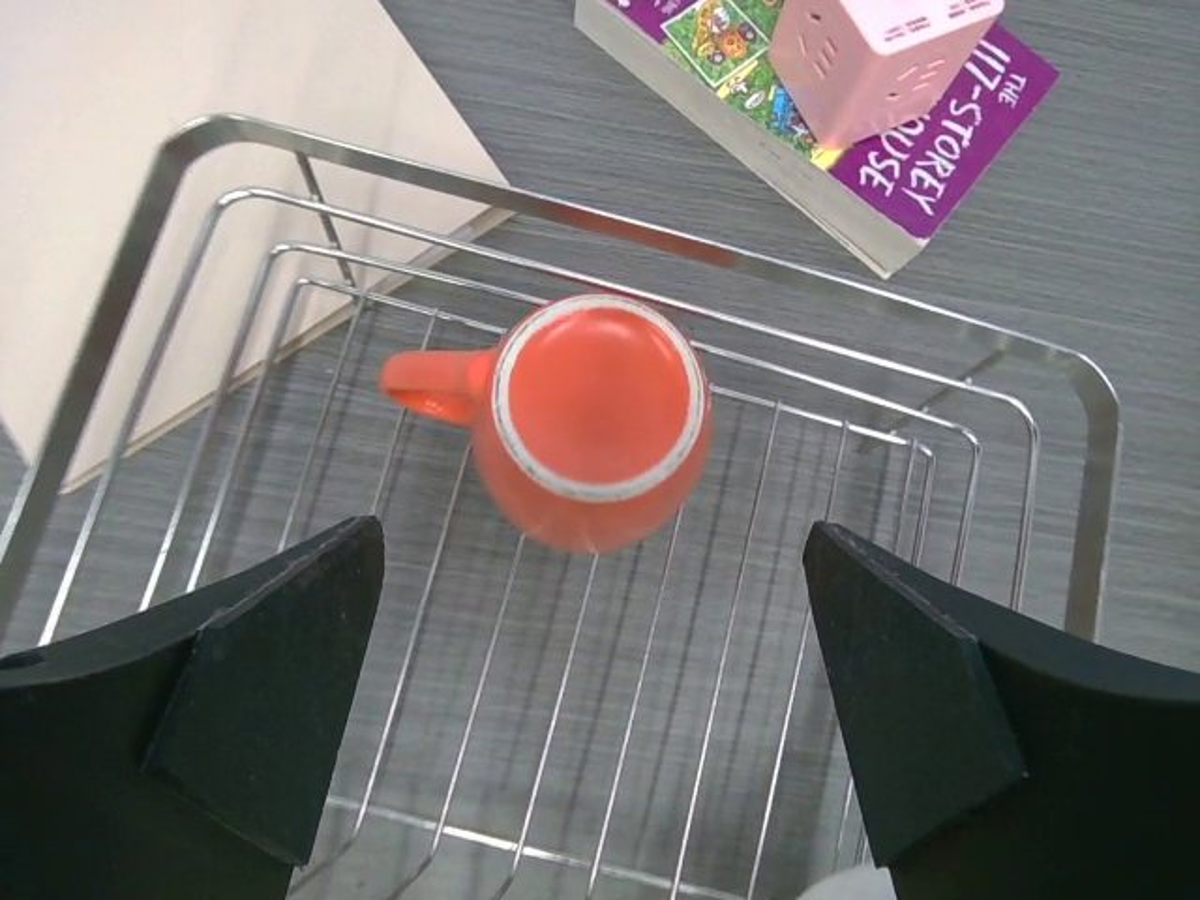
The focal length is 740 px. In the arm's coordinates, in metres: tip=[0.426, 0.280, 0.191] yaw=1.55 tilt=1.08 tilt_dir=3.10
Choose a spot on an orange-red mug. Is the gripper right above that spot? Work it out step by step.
Orange-red mug: at (585, 411)
Going straight down, the gripper lands at: (574, 571)
Gap right in the image ≈ -0.001 m
Gap up in the image ≈ 0.038 m
Image right, in the arm's axes = (cos(yaw), sin(yaw)) = (cos(1.55), sin(1.55)) = (0.021, 1.000)
Image up, in the arm's axes = (-sin(yaw), cos(yaw)) = (-1.000, 0.021)
Move = gap right × image right + gap up × image up = -0.001 × (0.021, 1.000) + 0.038 × (-1.000, 0.021) = (-0.038, 0.000) m
Goal = tip + move = (0.426, 0.280) + (-0.038, 0.000) = (0.388, 0.280) m
Distance to move = √((-0.038)² + 0.000²) = 0.038 m
Lined up (within 0.02 m)? 0.038 ≥ 0.02, so no
